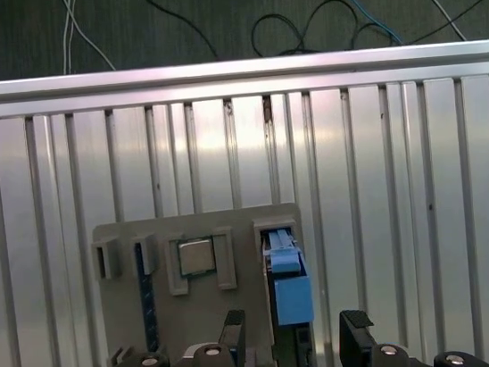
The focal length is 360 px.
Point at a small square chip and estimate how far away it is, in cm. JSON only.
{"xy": [194, 256], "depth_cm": 34.3}
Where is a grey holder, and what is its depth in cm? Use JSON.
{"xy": [242, 221], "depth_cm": 35.2}
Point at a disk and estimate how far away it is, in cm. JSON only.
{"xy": [291, 300], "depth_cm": 20.3}
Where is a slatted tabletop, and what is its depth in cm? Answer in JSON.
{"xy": [434, 195], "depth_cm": 37.1}
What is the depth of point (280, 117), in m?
0.361
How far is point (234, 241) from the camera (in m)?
0.352
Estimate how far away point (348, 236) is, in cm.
36.6
